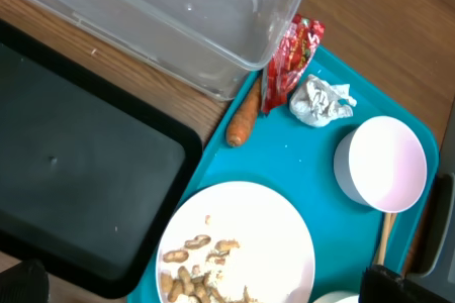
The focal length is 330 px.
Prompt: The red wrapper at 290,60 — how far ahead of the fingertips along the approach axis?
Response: 35.1 cm from the fingertips.

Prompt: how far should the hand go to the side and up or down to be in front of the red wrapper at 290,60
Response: 10.6 cm to the right and 0.6 cm up should do it.

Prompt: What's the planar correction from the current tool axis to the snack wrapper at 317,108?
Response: Aligning the claw with the snack wrapper at 317,108 in the gripper's frame takes 13.3 cm to the right and 4.2 cm down.

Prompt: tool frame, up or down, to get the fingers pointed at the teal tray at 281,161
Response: To aim directly at the teal tray at 281,161, the end effector must shift, in its own frame, down.

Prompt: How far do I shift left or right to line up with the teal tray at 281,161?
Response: About 9.6 cm to the right, I think.

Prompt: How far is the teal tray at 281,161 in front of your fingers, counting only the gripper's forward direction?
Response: Close to 30.1 cm.

